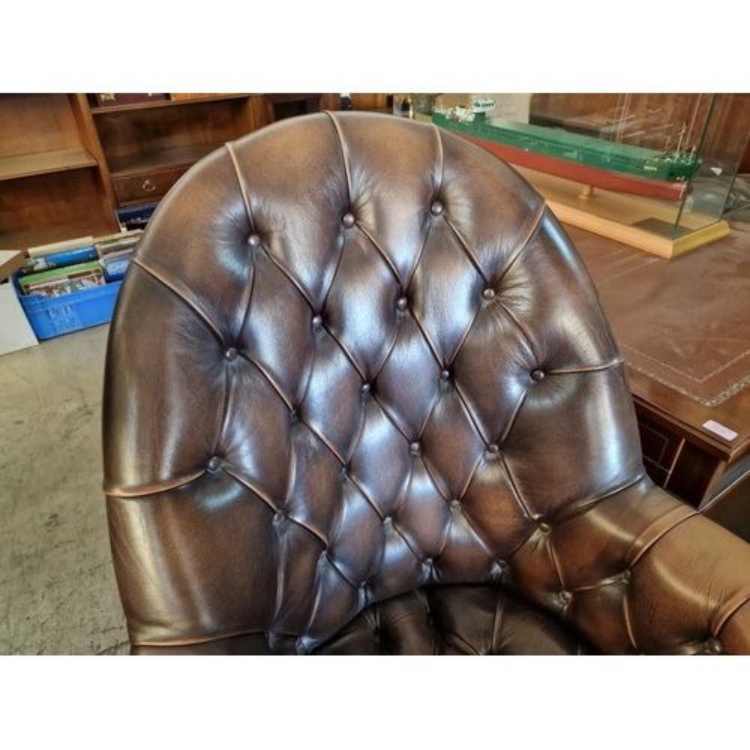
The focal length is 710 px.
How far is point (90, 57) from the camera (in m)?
0.778
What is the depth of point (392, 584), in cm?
118.8
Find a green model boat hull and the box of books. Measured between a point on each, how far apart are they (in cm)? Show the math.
Green model boat hull: at (576, 149), depth: about 173.0 cm
Box of books: at (71, 284), depth: about 222.0 cm
Gap in the image plane: about 147.0 cm
Depth gap = 222.0 - 173.0 = 49.0 cm
Total distance = sqrt(gap in the image plane^2 + depth gap^2) = sqrt(147.0^2 + 49.0^2) = 155.0 cm
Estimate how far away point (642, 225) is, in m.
1.609
